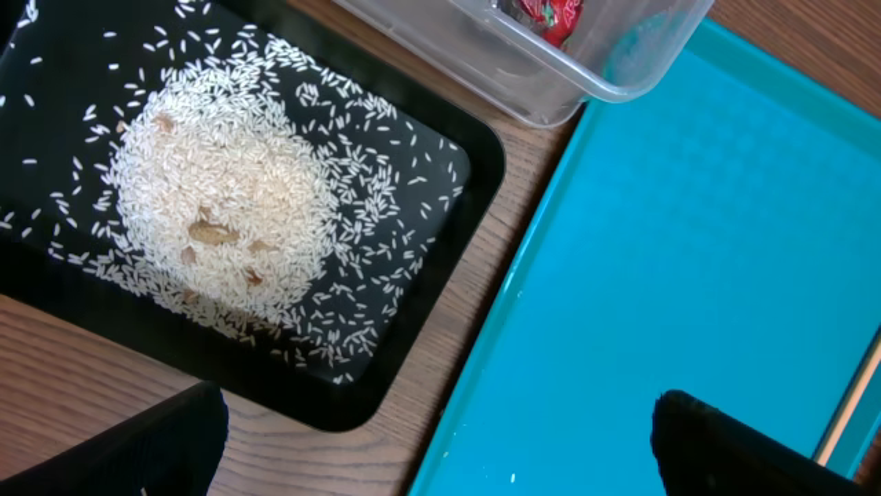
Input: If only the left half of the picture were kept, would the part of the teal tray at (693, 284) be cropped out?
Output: yes
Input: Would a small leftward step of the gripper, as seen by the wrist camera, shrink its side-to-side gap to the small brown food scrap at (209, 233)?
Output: yes
